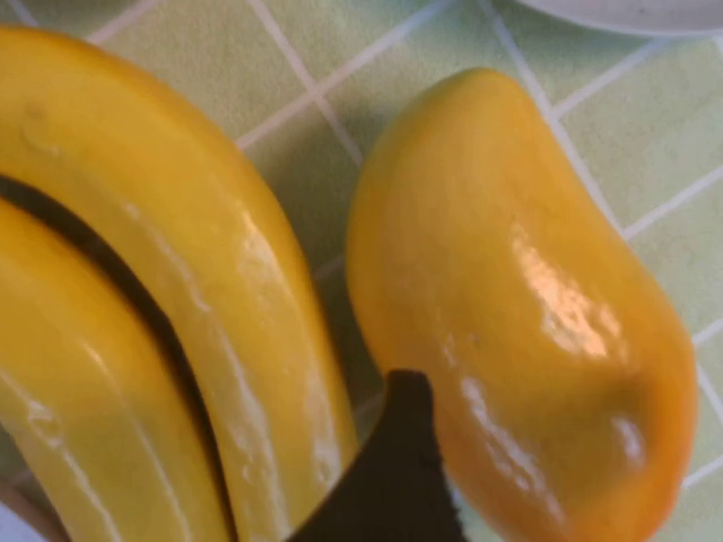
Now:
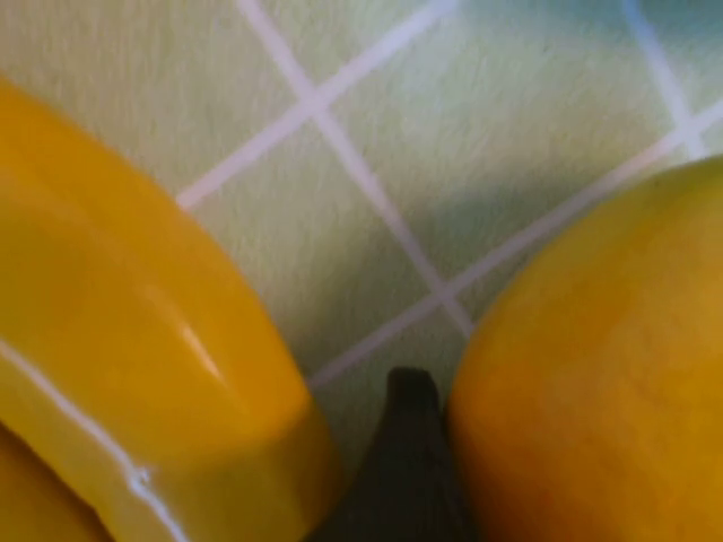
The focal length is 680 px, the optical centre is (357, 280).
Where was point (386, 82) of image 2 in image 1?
[359, 82]
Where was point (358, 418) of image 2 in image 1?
[338, 307]
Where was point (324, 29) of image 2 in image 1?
[322, 48]
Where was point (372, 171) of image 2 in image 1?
[349, 136]
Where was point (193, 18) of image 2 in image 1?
[244, 39]
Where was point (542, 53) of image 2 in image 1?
[453, 67]
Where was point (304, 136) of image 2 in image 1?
[308, 113]
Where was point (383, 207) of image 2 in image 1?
[356, 159]
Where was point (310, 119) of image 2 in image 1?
[311, 103]
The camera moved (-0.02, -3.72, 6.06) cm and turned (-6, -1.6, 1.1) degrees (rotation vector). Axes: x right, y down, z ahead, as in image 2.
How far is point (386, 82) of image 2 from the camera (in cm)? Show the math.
In image 1: (359, 82)
Lens distortion: small
With the camera's turn undone = (359, 82) rotated by (6, 1.6, -1.1) degrees = (374, 2)
Disparity in y = 2 - 82 = -80 px
Pixels from centre = 2 - 280 = -278 px
Depth = (focal length * move down - pixels from centre * move ahead) / disparity = (680 * (-3.72) - (-278) * 6.06) / (-80) = (-2529.6 - (-1684.68)) / (-80) = -844.92 / (-80) = 10.6 cm
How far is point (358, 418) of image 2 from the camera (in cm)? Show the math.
In image 1: (338, 307)
Lens distortion: small
With the camera's turn undone = (338, 307) rotated by (6, 1.6, -1.1) degrees = (357, 236)
Disparity in y = 236 - 418 = -182 px
Pixels from centre = 236 - 280 = -44 px
Depth = (focal length * move down - pixels from centre * move ahead) / disparity = (680 * (-3.72) - (-44) * 6.06) / (-182) = (-2529.6 - (-266.64)) / (-182) = -2262.96 / (-182) = 12.4 cm
